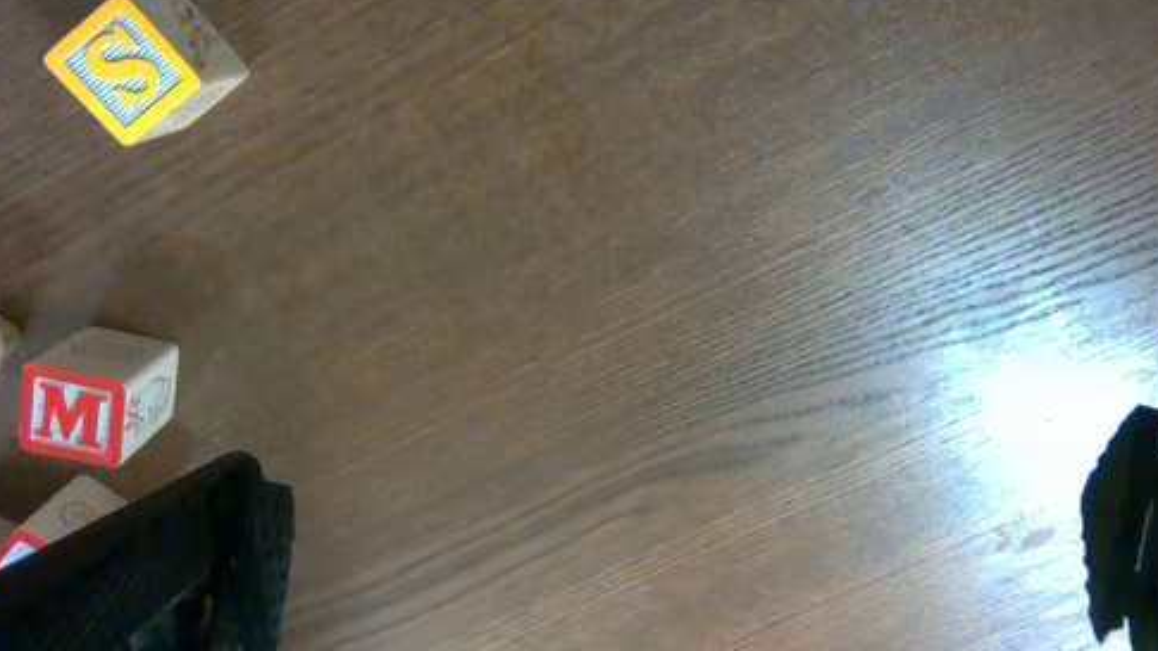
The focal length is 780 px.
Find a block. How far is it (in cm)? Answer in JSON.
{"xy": [146, 65], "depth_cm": 20.6}
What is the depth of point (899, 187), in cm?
25.7
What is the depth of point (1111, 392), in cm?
28.3
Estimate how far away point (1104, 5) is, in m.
0.244
